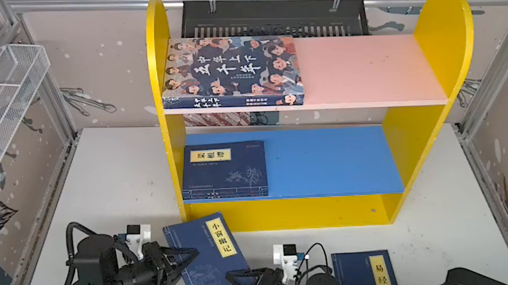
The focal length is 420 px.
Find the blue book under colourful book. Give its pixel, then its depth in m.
(218, 170), 0.928 m
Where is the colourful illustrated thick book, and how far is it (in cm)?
(203, 71), 72.3 cm
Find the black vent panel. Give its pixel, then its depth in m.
(229, 19), 0.955 m
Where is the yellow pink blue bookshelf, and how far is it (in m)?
(368, 115), 1.252 m
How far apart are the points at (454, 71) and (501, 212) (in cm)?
60.4
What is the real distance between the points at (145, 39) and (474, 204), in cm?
91.5
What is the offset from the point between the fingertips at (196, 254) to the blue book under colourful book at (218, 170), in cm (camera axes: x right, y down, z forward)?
3.4, -16.1, 12.6
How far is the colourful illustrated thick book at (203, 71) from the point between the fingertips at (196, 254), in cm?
34.5
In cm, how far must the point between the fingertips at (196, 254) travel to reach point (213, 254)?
3.2
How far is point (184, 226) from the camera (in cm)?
84.9
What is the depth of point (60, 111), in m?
1.192
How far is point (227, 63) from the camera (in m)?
0.741
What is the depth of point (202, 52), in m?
0.763
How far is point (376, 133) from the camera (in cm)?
102.4
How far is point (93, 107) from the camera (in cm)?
120.2
